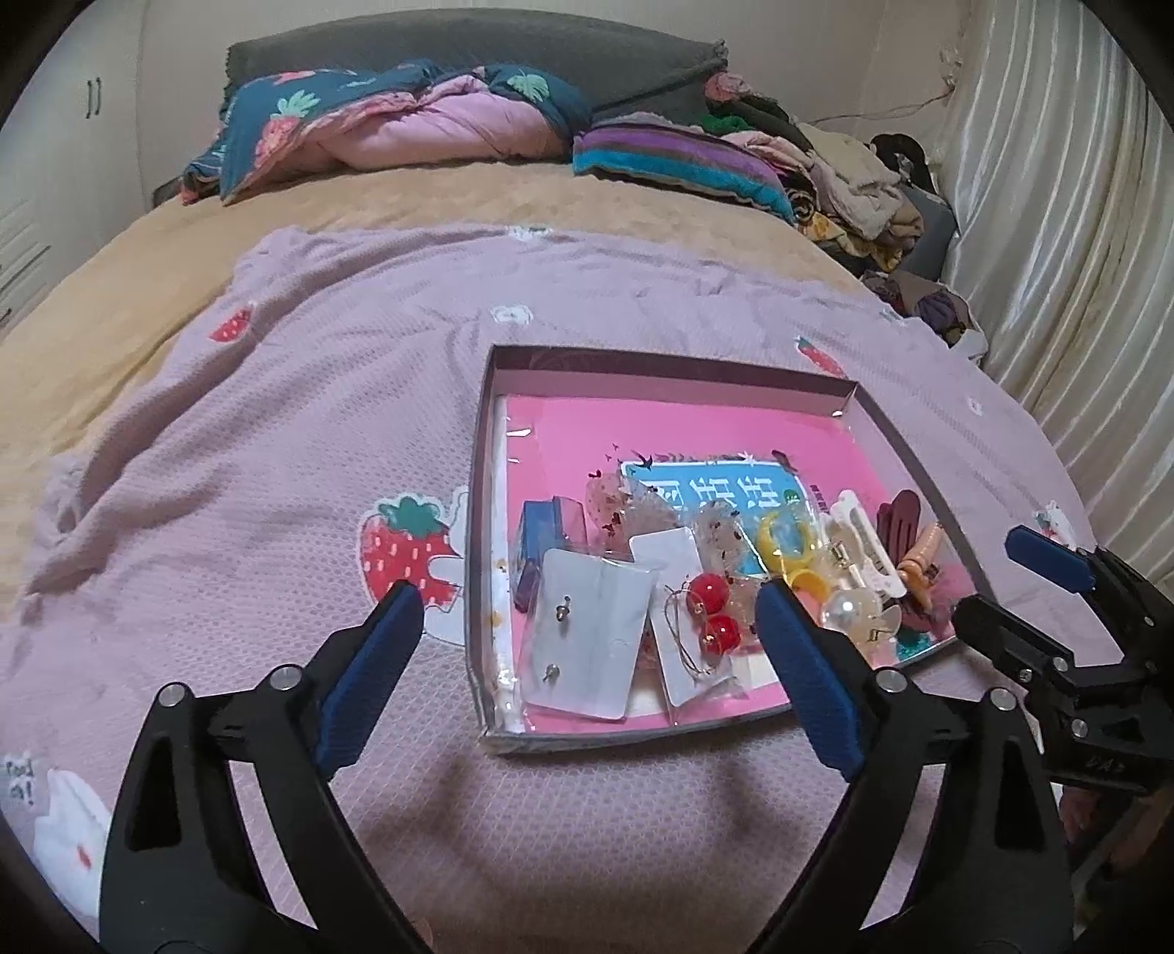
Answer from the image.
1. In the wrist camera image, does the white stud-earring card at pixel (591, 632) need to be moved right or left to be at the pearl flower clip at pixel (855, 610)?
right
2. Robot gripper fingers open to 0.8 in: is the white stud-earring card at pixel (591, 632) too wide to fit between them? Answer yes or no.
yes
